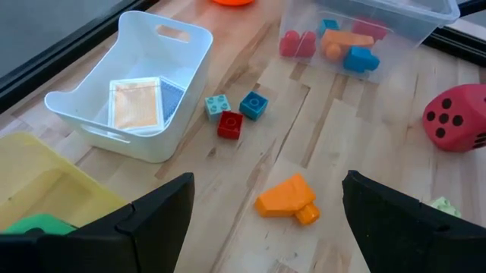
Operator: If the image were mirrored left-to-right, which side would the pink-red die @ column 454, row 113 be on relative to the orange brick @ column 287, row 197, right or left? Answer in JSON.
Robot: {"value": "left"}
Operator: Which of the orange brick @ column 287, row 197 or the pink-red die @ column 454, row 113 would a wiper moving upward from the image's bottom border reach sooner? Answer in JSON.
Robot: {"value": "the orange brick"}
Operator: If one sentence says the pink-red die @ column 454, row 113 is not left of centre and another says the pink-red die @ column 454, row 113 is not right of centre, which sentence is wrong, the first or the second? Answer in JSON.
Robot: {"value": "the second"}
